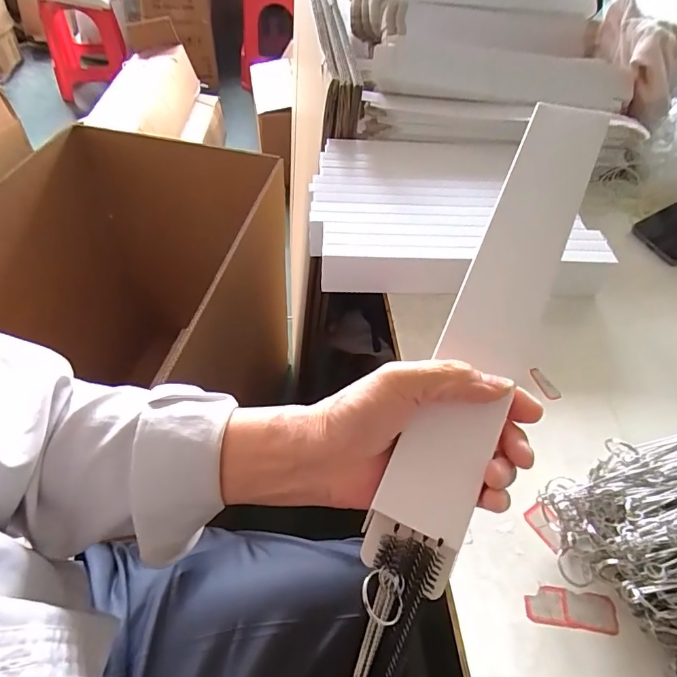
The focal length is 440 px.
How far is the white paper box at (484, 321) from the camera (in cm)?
27.5
